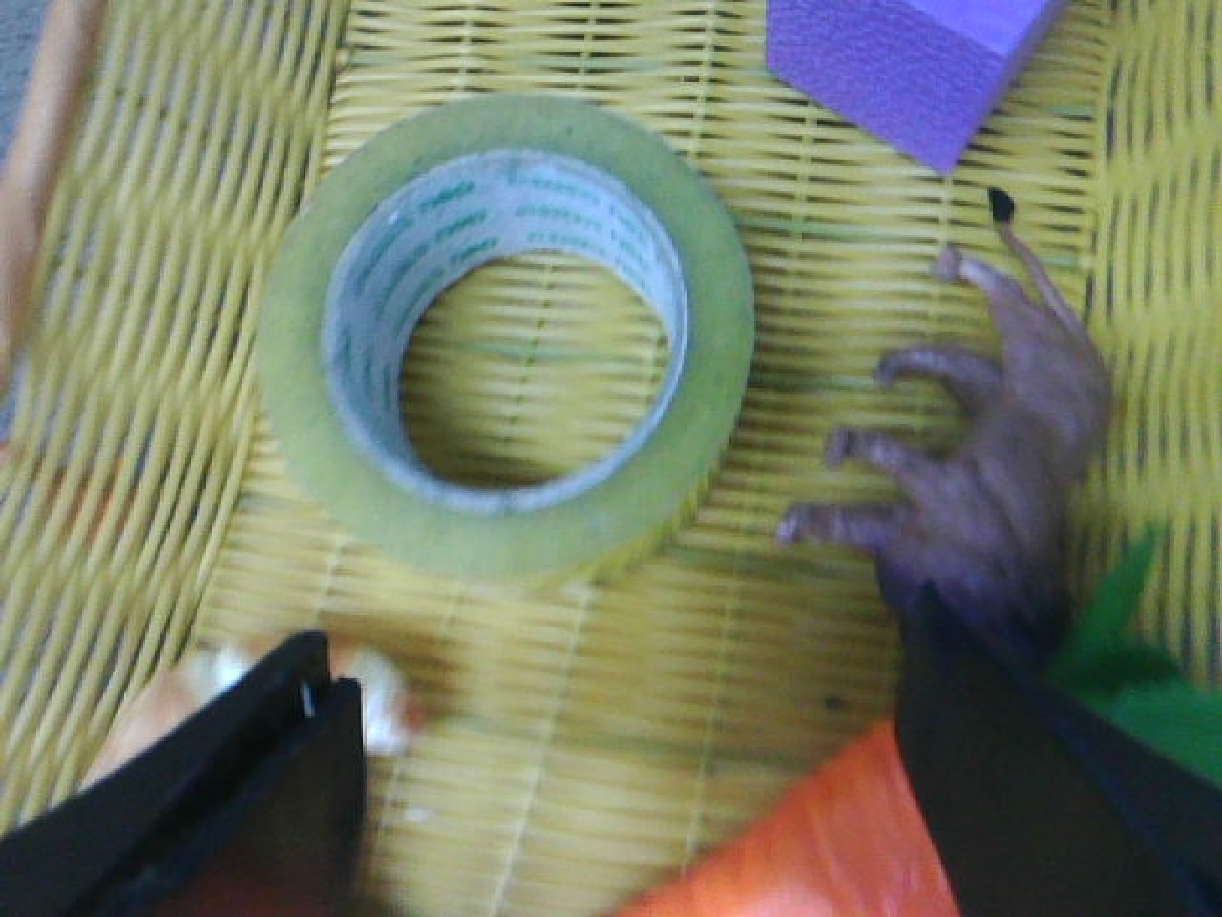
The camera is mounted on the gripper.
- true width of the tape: 4.4 inches
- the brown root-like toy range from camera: 8.4 inches
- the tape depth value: 8.0 inches
